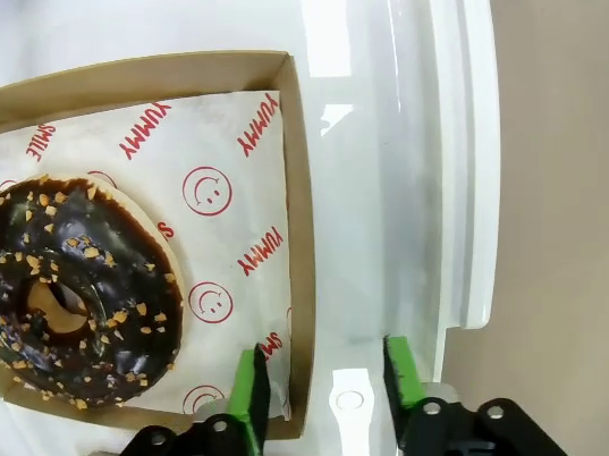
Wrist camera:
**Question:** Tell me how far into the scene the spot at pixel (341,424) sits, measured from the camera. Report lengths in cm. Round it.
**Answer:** Around 17 centimetres.

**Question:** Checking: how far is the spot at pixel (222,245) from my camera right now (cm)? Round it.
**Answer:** Maybe 15 centimetres.

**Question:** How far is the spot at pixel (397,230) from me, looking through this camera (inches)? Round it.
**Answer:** It's 6 inches away.

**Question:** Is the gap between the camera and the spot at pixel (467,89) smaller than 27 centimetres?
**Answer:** Yes

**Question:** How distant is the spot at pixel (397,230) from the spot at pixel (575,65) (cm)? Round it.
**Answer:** Estimated: 10 centimetres.

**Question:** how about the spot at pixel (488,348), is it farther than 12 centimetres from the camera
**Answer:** Yes

